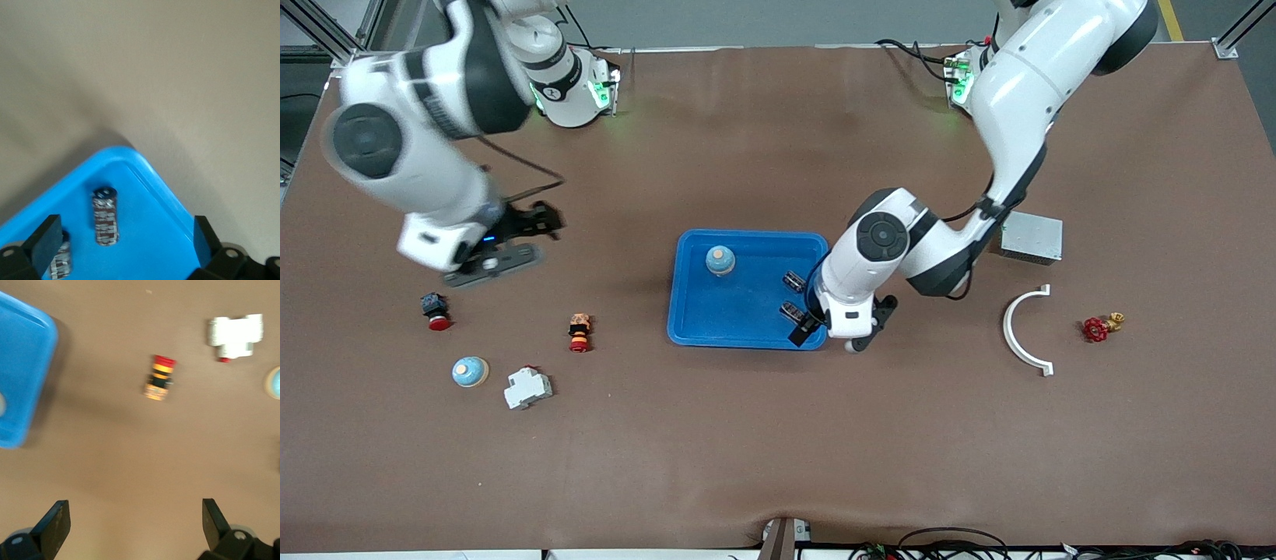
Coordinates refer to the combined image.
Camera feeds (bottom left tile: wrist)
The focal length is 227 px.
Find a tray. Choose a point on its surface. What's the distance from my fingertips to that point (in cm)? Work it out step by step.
Where the fingertips would meet: at (135, 503), depth: about 16.4 cm
Tray: at (10, 350), depth: about 40.6 cm
Forward = object depth - fingertip depth = 40.6 - 16.4 = 24.2 cm
Right of the fingertips: about -24.4 cm
Down from the fingertips: about -18.8 cm
Straight-line distance = sqrt(forward^2 + right^2 + down^2) = sqrt(24.2^2 + (-24.4)^2 + (-18.8)^2) = 39.2 cm
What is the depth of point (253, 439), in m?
0.464
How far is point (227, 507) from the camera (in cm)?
50.9
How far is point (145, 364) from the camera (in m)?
0.420
